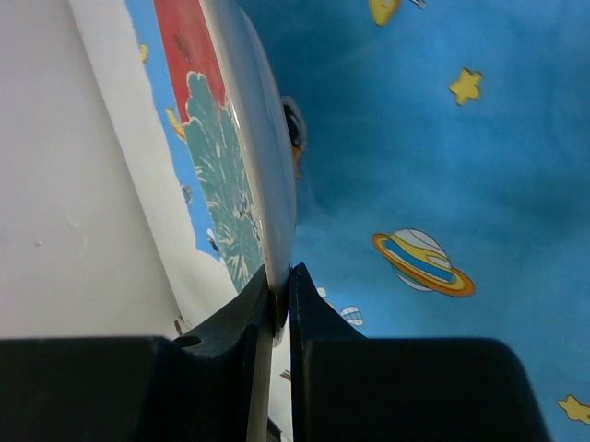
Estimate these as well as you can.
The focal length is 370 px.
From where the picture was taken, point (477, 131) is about 14 cm away.
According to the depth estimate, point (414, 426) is 3 cm from the camera.
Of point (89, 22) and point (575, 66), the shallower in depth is point (575, 66).
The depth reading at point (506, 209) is 14 cm.
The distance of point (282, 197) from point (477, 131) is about 8 cm.
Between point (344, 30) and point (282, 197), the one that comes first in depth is point (282, 197).
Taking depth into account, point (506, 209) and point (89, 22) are 59 cm apart.
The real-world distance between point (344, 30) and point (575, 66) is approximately 10 cm.
